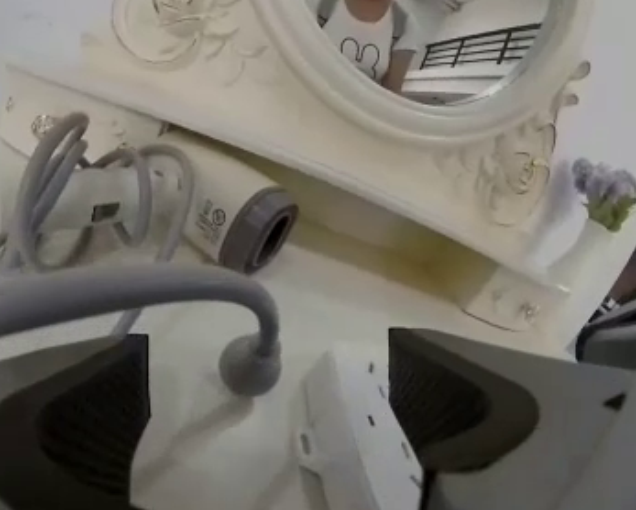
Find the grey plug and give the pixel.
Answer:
(246, 365)

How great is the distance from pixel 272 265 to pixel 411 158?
0.23 metres

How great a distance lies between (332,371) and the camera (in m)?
0.14

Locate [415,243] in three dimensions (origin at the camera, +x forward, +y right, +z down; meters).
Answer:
(0.404, 0.142, -0.014)

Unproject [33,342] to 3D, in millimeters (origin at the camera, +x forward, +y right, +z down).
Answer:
(94, -133, 52)

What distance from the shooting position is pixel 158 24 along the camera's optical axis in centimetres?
19.5

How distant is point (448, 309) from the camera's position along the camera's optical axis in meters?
0.34

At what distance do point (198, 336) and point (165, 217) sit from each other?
0.280 ft

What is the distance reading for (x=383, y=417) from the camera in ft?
0.41

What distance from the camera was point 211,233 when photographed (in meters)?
0.17

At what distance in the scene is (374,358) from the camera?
0.15 metres

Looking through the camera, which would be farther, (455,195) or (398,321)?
(455,195)

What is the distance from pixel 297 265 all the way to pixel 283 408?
14.0 cm

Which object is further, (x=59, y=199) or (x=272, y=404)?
(x=272, y=404)

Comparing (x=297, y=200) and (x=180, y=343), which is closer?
(x=180, y=343)

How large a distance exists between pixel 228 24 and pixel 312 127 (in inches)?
6.01

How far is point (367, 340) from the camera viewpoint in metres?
0.21

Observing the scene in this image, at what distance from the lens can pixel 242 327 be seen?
0.17m
